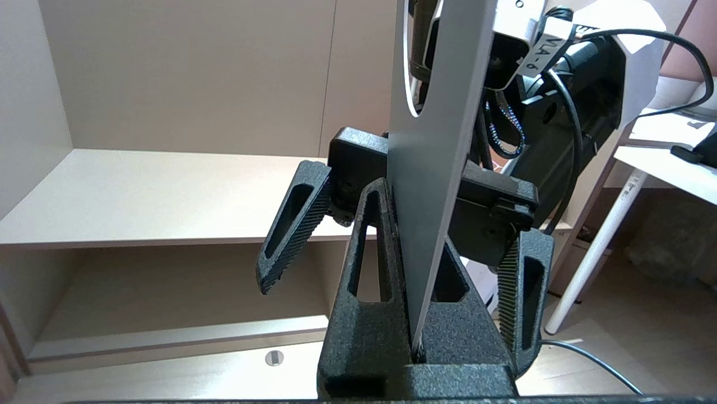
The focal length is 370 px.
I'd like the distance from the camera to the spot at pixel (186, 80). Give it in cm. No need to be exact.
107

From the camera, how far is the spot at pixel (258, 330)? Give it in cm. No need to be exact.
111

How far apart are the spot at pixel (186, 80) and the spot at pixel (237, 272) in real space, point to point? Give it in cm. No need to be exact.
66

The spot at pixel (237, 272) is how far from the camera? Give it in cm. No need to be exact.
132

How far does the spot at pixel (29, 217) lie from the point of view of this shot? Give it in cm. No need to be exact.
81

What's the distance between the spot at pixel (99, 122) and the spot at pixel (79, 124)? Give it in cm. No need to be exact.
5

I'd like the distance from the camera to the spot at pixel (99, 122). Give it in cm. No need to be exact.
106

